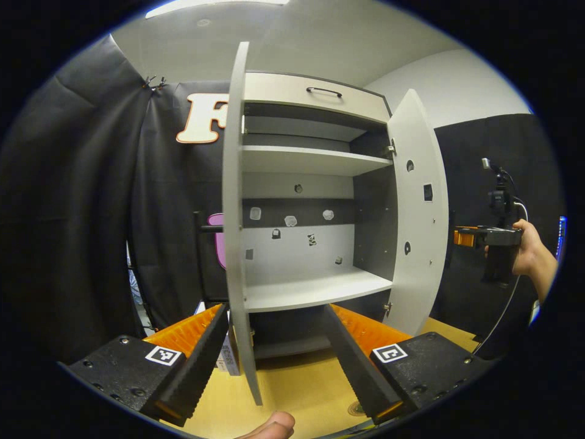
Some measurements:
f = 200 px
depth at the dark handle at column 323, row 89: 18.0 inches
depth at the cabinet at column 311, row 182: 30.1 inches
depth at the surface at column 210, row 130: 25.9 inches
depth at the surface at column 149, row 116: 22.0 inches
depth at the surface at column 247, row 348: 7.1 inches
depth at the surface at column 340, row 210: 31.5 inches
